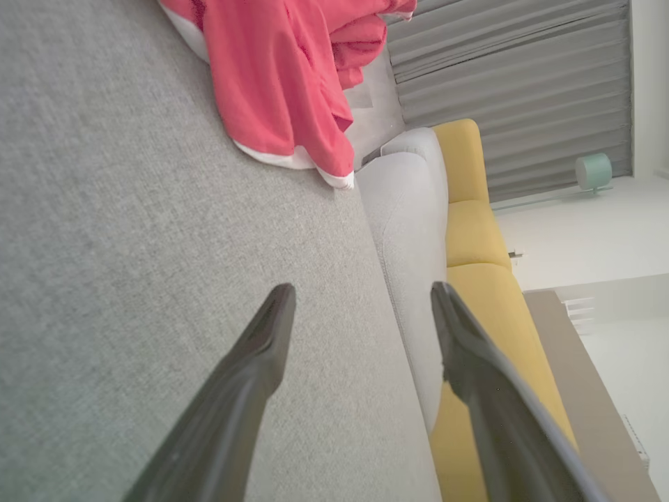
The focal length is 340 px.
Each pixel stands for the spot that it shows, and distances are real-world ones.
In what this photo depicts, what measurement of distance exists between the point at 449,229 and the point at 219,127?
7.293 ft

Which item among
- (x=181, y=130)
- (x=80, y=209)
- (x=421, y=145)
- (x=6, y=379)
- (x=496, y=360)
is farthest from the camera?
(x=421, y=145)

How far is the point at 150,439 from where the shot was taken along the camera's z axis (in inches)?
4.90

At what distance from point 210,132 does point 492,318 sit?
1.29 meters

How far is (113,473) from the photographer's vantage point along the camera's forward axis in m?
0.11

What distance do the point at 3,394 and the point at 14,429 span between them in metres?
0.01

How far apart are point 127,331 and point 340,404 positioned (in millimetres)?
164

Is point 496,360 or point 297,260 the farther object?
point 297,260

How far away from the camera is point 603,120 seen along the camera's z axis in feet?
9.97

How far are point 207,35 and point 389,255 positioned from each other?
0.52 m

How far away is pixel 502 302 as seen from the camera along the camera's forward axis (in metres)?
1.33

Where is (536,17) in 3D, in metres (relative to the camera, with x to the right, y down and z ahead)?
(1.795, -2.087, 2.903)

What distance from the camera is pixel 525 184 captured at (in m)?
3.48

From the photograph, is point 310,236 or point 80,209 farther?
point 310,236

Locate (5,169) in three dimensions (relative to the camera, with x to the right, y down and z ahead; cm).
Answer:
(-9.5, -2.3, 10.2)

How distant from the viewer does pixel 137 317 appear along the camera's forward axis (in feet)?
0.42

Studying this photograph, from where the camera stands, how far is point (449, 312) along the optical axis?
8.7cm

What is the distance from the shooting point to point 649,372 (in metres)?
1.46

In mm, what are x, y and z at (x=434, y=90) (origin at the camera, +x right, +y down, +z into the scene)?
(1001, -1606, 3375)

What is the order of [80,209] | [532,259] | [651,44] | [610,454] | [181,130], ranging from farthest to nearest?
[651,44], [532,259], [610,454], [181,130], [80,209]

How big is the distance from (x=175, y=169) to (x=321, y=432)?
17.5 centimetres

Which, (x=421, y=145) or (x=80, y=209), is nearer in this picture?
(x=80, y=209)

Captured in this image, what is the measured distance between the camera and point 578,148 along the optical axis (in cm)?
319.5
